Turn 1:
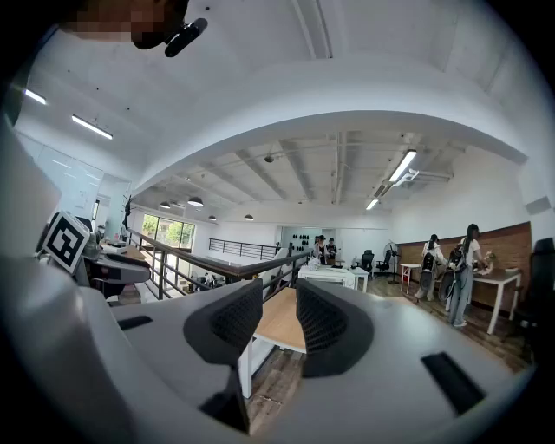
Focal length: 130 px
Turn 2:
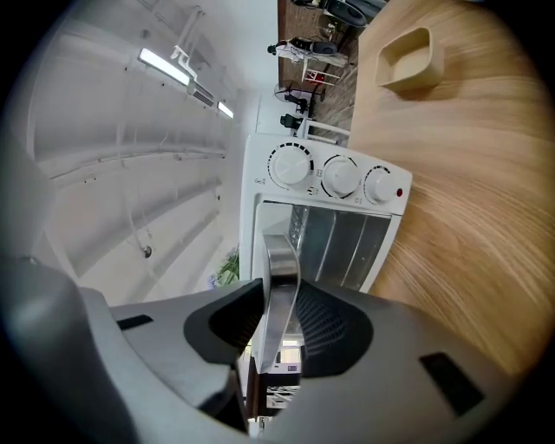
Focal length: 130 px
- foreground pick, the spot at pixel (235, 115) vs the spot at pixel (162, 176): The spot at pixel (162, 176).
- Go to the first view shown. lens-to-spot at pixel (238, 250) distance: 7.11 m.
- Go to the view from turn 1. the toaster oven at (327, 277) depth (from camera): 0.91 m.
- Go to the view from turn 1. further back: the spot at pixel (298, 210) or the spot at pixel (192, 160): The spot at pixel (298, 210).
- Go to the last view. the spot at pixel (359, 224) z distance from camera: 0.18 m.
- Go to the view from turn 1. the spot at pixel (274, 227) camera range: 6.89 m.
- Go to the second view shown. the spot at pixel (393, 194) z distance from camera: 0.15 m.
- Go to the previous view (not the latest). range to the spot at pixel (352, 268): 2.68 m.
